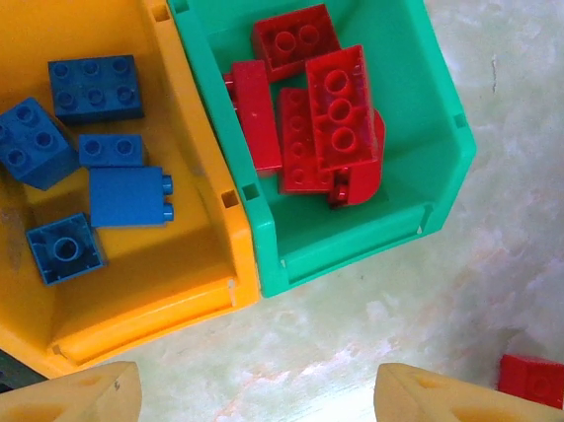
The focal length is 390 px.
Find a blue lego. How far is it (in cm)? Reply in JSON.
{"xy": [26, 138], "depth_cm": 19.5}
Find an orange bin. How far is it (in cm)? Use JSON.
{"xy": [172, 276], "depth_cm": 24.0}
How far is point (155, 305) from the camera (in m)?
0.200
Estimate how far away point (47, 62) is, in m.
0.216
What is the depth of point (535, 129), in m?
0.287
